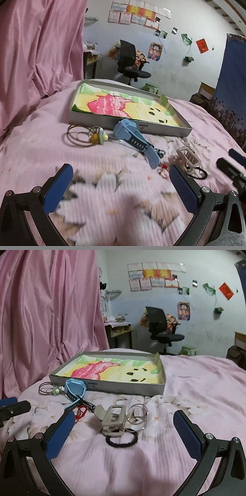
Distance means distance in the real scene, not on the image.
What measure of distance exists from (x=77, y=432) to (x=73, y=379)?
0.147 m

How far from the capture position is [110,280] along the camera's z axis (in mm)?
1816

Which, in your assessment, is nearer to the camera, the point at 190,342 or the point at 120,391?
the point at 120,391

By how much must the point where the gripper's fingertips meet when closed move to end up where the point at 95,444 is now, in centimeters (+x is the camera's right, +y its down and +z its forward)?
(-3.8, 5.6, 0.6)

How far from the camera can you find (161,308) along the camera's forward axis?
183.9cm

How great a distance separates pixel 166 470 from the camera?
3.74 inches

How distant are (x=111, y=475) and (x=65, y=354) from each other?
0.909 m

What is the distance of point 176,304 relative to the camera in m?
1.719

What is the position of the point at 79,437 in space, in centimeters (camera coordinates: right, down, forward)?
(-7.1, 10.3, 15.8)

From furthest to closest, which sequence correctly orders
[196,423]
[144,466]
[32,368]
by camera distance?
[32,368] → [196,423] → [144,466]

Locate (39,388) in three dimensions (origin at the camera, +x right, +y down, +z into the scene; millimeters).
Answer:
(-236, 42, 264)

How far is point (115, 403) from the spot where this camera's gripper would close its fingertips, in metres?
0.129

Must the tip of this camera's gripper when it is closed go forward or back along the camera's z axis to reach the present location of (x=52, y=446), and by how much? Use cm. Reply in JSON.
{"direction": "back", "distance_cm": 6.9}

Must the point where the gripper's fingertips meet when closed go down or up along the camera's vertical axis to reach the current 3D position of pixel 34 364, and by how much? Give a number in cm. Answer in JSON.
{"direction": "up", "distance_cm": 9.1}

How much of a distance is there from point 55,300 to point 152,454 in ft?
3.728

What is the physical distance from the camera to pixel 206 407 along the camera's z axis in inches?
8.24

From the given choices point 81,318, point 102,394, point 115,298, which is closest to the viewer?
point 102,394

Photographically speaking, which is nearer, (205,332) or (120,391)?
(120,391)

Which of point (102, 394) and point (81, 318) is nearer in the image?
point (102, 394)

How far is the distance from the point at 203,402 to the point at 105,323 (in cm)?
105.7

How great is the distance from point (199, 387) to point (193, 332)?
2.081 meters

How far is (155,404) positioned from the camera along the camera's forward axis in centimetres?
23.4

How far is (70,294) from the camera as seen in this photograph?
0.859 m

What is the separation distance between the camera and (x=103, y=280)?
1.697 meters

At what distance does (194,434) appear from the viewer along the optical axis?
63 mm

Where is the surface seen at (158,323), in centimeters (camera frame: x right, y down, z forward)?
(54.1, -76.0, 160.1)

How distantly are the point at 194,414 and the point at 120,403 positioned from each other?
163 millimetres
